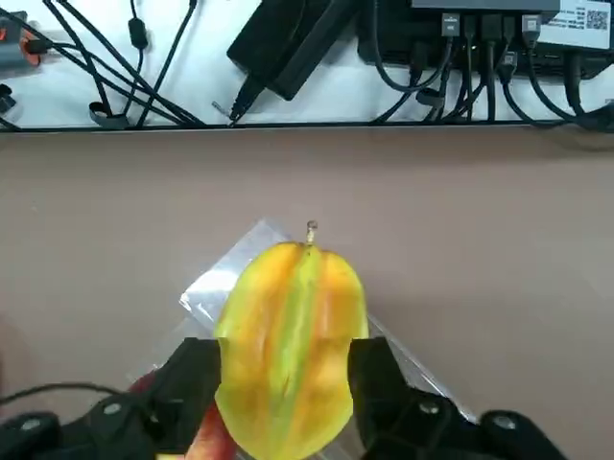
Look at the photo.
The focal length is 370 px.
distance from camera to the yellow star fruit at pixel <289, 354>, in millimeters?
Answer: Depth: 148 mm.
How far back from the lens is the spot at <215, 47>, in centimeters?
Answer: That's 40.8 cm.
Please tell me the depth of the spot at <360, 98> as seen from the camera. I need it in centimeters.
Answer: Its depth is about 40.0 cm.
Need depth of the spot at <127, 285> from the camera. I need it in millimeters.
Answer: About 370 mm from the camera.
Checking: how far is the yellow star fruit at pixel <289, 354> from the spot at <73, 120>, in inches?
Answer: Just about 15.5 in.
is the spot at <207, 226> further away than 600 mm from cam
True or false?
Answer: false
